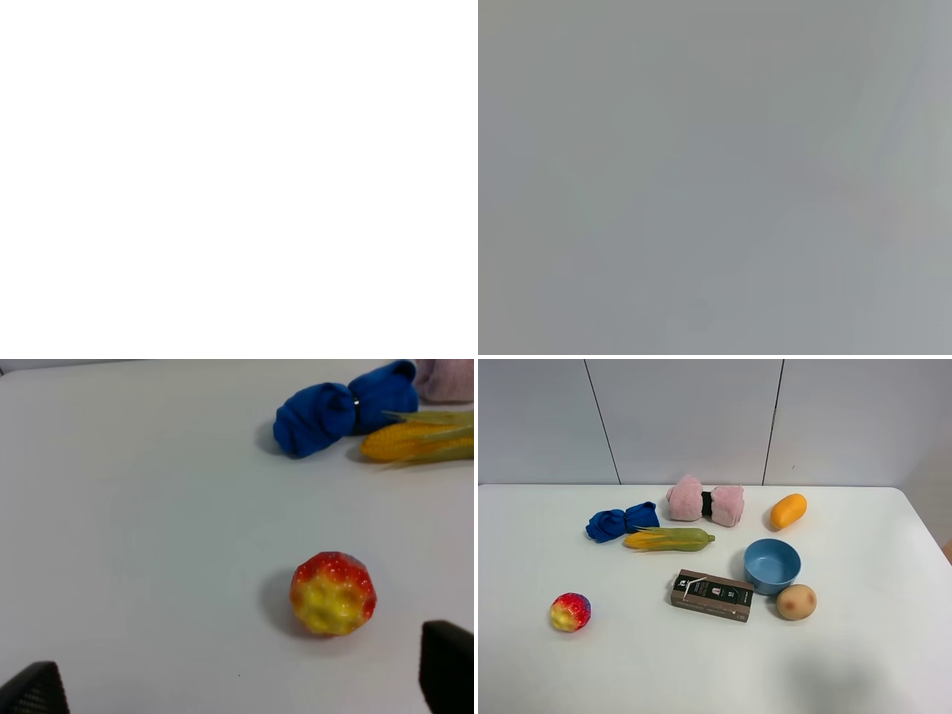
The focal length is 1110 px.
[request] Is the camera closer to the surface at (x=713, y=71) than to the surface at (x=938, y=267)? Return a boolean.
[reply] false
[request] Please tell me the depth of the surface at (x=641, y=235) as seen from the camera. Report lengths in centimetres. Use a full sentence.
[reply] The surface at (x=641, y=235) appears at a camera distance of 43.1 centimetres.
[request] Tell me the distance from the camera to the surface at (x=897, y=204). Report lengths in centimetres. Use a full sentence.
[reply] Seen from the camera, the surface at (x=897, y=204) lies at a depth of 43.3 centimetres.
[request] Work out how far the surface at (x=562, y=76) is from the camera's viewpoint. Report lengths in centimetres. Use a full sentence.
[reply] The distance between the lens and the surface at (x=562, y=76) is 48.1 centimetres.
